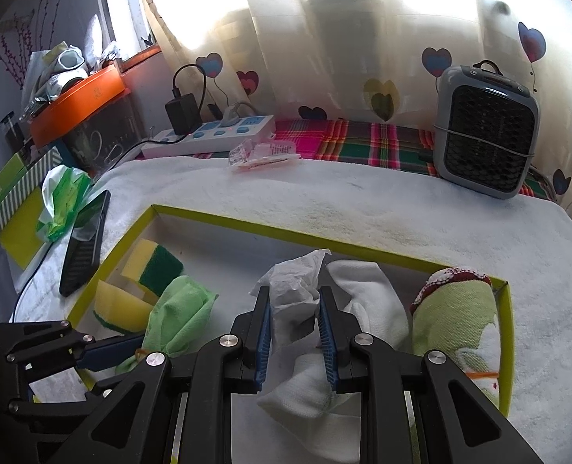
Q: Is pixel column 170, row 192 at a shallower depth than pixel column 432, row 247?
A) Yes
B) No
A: B
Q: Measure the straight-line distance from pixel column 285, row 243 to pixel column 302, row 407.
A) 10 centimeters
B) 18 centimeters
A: A
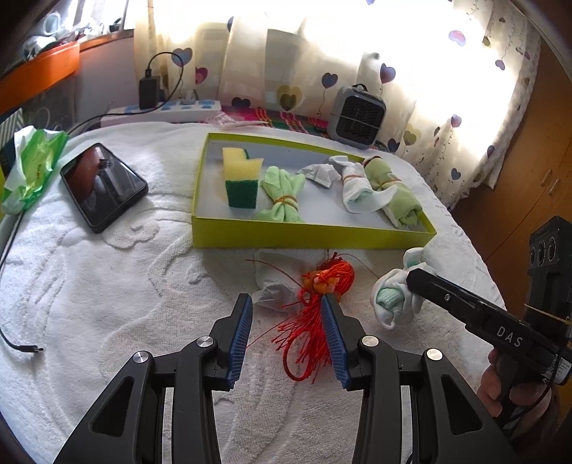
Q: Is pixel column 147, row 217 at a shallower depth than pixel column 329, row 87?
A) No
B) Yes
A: B
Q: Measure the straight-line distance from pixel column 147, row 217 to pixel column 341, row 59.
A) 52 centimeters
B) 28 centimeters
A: A
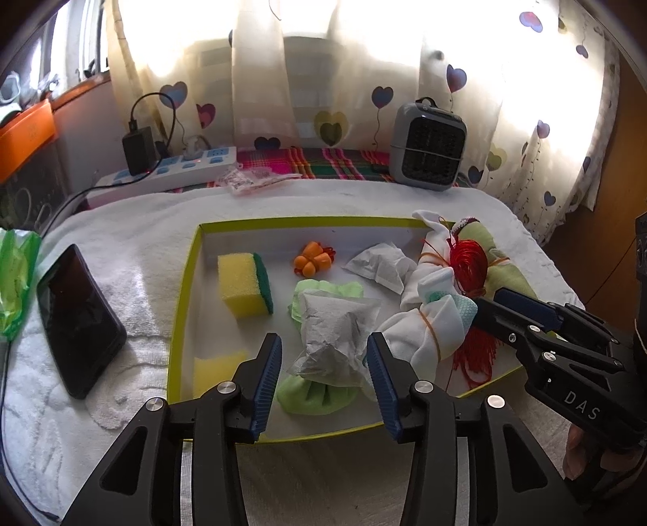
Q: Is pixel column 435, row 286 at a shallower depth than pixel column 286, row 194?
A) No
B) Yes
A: B
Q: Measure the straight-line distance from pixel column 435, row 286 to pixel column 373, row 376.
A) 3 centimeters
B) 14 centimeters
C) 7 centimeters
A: C
